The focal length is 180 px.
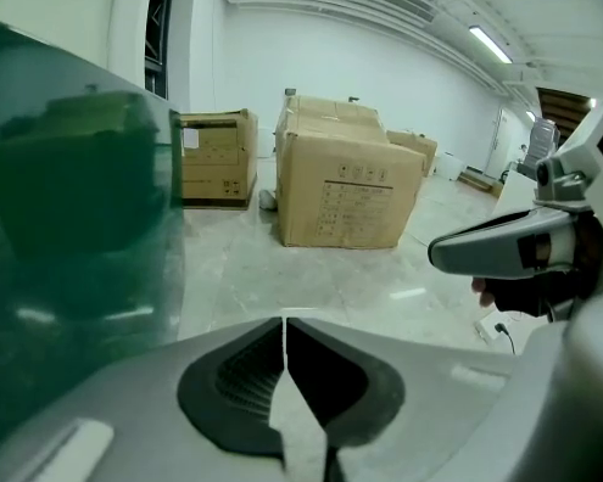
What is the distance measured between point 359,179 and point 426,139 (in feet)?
9.533

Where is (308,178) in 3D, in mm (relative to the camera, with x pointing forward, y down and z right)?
(610, -214, 27)

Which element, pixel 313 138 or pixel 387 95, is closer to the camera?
pixel 313 138

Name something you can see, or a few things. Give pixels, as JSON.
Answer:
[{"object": "green wall", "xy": [49, 231]}]

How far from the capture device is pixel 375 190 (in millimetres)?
665

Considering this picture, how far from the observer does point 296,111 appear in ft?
2.602

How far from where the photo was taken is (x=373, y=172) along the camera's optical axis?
2.043ft

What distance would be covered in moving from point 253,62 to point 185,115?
7.878 feet

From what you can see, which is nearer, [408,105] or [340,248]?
[340,248]

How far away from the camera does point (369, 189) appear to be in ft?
2.163

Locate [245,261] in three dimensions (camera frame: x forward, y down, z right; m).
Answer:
(0.673, 0.078, -0.210)

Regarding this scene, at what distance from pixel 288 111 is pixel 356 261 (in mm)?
771

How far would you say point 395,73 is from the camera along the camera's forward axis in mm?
2319

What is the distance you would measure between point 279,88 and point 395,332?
10.492ft

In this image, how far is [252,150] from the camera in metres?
0.993

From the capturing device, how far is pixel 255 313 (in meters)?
0.501

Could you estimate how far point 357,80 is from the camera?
2.364 m

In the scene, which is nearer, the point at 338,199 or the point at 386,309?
the point at 386,309
